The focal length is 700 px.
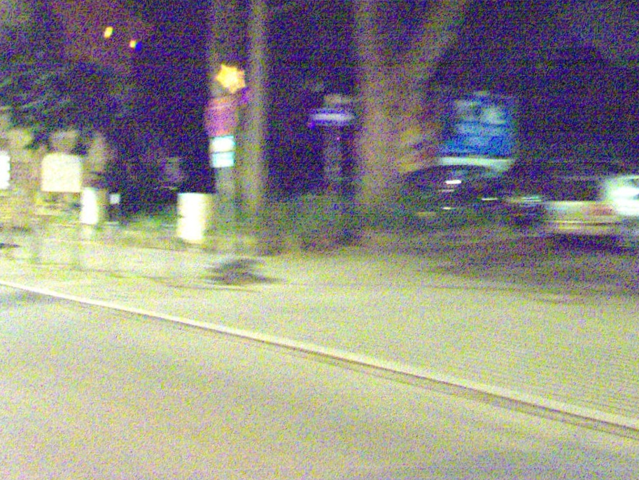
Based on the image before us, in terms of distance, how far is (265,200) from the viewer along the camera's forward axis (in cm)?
1562

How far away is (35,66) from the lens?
21.7 meters

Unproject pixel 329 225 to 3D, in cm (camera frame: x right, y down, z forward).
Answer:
(24, -30, 1479)

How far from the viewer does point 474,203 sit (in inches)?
577

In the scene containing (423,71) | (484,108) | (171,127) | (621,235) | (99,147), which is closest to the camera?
(621,235)

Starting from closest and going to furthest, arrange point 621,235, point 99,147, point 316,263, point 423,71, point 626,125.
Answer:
point 621,235, point 316,263, point 423,71, point 99,147, point 626,125

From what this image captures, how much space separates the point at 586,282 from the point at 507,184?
726cm

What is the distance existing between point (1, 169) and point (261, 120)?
18988 mm

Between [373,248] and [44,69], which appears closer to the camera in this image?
[373,248]

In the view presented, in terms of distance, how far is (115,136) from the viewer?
24455 mm

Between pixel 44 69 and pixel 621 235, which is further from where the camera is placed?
pixel 44 69

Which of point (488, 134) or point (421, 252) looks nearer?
point (421, 252)

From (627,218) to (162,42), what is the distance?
48.2ft

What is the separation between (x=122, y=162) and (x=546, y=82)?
52.6ft

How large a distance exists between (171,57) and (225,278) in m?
12.3

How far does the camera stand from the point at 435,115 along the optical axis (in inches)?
816

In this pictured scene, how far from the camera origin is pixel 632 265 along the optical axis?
1082 centimetres

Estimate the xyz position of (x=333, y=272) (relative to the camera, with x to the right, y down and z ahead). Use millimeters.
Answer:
(269, 526, 11780)

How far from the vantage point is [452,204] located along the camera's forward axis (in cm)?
1448

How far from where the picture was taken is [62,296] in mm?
10865

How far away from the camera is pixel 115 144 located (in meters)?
25.2

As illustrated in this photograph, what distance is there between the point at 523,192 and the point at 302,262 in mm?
6181

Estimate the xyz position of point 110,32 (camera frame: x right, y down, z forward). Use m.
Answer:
(-5.87, -5.76, 20.68)
